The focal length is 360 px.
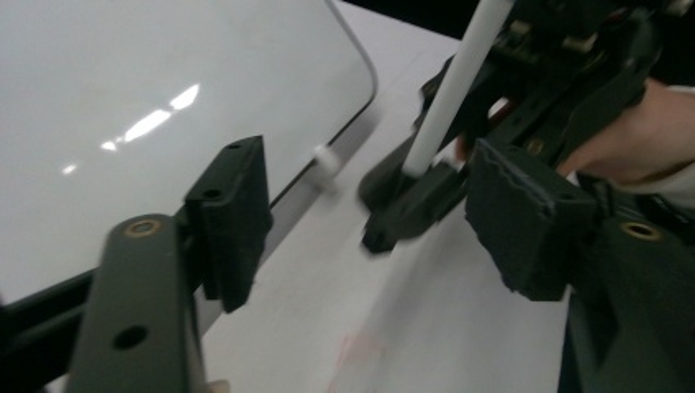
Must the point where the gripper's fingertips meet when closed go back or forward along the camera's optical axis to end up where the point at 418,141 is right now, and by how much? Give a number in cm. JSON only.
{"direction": "forward", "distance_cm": 4.3}

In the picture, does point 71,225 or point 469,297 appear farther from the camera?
point 469,297

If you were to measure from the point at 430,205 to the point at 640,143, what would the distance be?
0.117m

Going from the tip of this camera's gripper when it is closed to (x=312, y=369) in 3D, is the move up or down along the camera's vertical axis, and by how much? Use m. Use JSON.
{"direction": "down", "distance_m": 0.098}

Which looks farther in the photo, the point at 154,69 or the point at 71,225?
the point at 154,69

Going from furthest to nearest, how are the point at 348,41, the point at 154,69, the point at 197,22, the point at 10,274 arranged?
the point at 348,41 → the point at 197,22 → the point at 154,69 → the point at 10,274

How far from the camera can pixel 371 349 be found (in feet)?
0.663

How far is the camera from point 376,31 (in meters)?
0.449

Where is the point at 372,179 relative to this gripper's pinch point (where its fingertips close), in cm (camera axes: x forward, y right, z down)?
(6.0, 0.7, -0.4)

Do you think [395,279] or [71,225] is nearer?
[71,225]

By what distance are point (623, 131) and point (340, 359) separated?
0.610ft

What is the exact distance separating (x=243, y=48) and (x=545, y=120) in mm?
182

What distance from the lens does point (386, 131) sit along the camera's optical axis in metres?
0.325

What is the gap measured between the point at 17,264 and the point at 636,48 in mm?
272

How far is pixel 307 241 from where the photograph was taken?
0.797ft

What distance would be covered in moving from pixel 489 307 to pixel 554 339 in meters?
0.042

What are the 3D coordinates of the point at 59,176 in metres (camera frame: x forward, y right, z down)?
(0.156, -0.127, -0.009)

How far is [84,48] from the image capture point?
171mm

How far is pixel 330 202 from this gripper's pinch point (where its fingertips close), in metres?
0.160

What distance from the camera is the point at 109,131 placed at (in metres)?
0.171

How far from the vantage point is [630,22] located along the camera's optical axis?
0.499ft

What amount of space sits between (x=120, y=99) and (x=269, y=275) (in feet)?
0.417

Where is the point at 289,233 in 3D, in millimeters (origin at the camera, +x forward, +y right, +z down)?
(245, -40, 25)

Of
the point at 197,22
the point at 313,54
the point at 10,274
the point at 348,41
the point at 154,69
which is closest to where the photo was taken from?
the point at 10,274

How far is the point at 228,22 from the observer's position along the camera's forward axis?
8.89 inches

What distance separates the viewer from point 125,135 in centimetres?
17.5

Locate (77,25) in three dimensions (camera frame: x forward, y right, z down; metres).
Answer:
(0.171, -0.131, -0.083)
